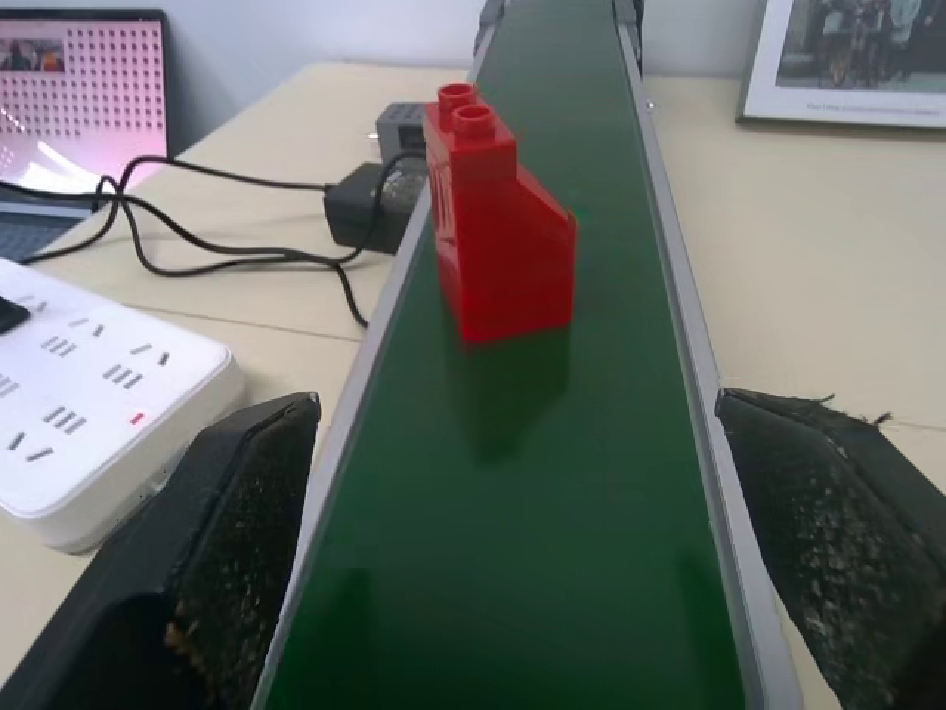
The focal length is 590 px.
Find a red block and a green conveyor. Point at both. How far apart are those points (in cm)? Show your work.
Red block: pixel (494, 224), depth ≈ 14.4 cm
Green conveyor: pixel (532, 488), depth ≈ 12.9 cm
Offset in the image plane ≈ 6.3 cm
Depth offset = 14.4 - 12.9 = 1.5 cm
Total distance = √(offset in the image plane² + depth offset²) = √(6.3² + 1.5²) = 6.5 cm
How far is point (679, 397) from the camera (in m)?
0.147
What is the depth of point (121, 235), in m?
0.393
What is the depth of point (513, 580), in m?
0.113
